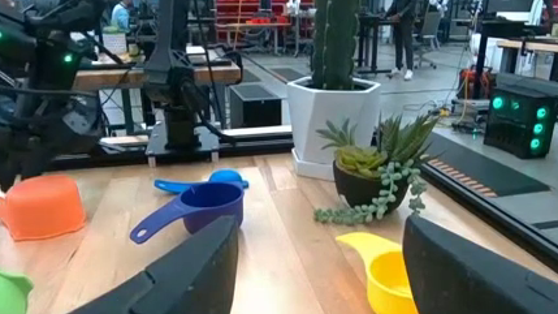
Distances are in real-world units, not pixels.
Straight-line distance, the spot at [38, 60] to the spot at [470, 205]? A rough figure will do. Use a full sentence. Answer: The vector from the spot at [38, 60] to the spot at [470, 205] has a length of 58 centimeters.
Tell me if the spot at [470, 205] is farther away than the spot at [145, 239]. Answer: Yes
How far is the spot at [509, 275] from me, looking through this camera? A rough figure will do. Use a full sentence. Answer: The distance between the lens and the spot at [509, 275] is 7 centimeters.
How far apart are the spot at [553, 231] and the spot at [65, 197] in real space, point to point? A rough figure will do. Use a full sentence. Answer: The distance from the spot at [553, 231] to the spot at [65, 197] is 252 centimeters.
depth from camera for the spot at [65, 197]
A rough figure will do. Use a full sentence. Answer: The distance between the lens and the spot at [65, 197] is 50 centimeters.
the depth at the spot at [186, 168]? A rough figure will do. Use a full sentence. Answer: The spot at [186, 168] appears at a camera distance of 71 centimeters.
